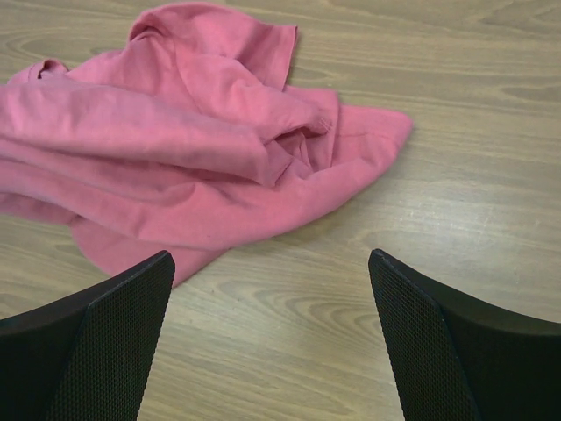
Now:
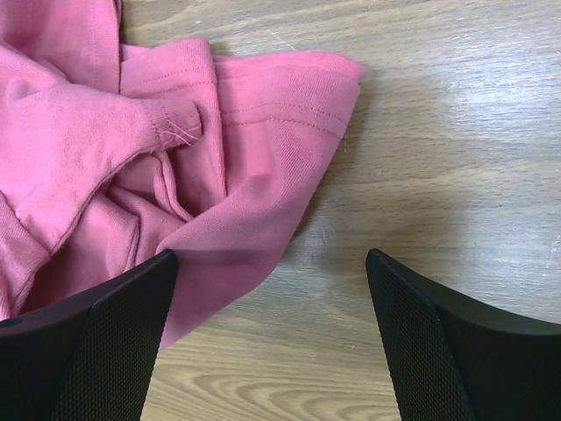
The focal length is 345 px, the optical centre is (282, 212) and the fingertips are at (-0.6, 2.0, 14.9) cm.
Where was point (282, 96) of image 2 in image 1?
[376, 124]
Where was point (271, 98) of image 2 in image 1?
[370, 124]
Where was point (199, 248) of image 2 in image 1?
[322, 183]
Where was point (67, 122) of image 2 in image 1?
[275, 101]
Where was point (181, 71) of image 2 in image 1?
[321, 102]
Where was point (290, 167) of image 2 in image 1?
[379, 156]
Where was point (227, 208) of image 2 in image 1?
[339, 168]
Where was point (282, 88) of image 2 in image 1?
[374, 121]
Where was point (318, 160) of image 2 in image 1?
[393, 155]
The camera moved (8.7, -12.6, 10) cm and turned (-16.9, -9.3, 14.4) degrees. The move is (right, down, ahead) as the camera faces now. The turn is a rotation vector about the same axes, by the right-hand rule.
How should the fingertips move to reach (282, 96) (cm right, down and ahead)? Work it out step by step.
In image 1: (376, 124)
Lens distortion: small
With the camera's turn undone = (376, 124) rotated by (16.9, 9.3, -14.4) degrees = (413, -41)
Shift in y = -41 - 96 = -137 px
Pixels from centre = -41 - 212 = -253 px
Depth = (focal length * move down - pixels from centre * move ahead) / shift = (345 * (-12.6) - (-253) * 10) / (-137) = (-4347 - (-2530)) / (-137) = -1817 / (-137) = 13.3 cm
Right of the camera = (x - centre x) * depth / focal length = (282 - 282) * 13.3 / 345 = 0.0 cm
Down from the camera = (y - centre y) * depth / focal length = (96 - 212) * 13.3 / 345 = -4.5 cm
From the fingertips = (right, down, depth) - fingertips = (0.0, -4.5, 13.3) - (-0.6, 2.0, 14.9) = (0.6, -6.5, -1.6) cm
Is that point where the fingertips would close? no
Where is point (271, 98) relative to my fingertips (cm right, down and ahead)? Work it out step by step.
In image 1: (370, 124)
Lens distortion: small
With the camera's turn undone = (370, 124) rotated by (16.9, 9.3, -14.4) degrees = (406, -38)
Shift in y = -38 - 98 = -136 px
Pixels from centre = -38 - 212 = -250 px
Depth = (focal length * move down - pixels from centre * move ahead) / shift = (345 * (-12.6) - (-250) * 10) / (-136) = (-4347 - (-2500)) / (-136) = -1847 / (-136) = 13.6 cm
Right of the camera = (x - centre x) * depth / focal length = (271 - 282) * 13.6 / 345 = -0.4 cm
Down from the camera = (y - centre y) * depth / focal length = (98 - 212) * 13.6 / 345 = -4.5 cm
From the fingertips = (right, down, depth) - fingertips = (-0.4, -4.5, 13.6) - (-0.6, 2.0, 14.9) = (0.2, -6.5, -1.3) cm
Is that point where the fingertips would close? no
